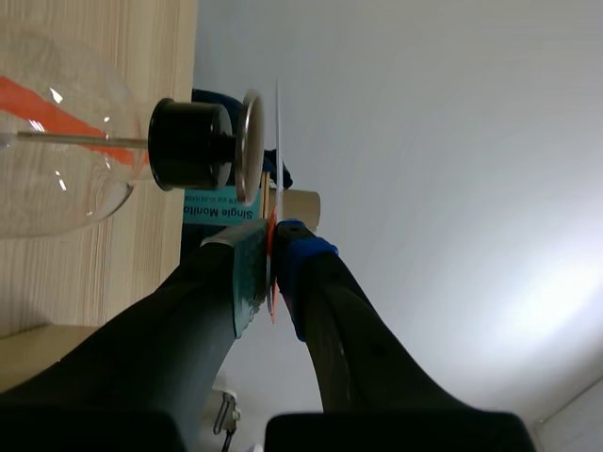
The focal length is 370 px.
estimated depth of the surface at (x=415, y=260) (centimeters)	132.9
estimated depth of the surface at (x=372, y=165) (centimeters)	109.0
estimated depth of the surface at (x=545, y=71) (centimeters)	91.8
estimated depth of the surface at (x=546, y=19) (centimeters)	85.4
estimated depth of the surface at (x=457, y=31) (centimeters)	86.9
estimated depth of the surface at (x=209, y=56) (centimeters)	89.8
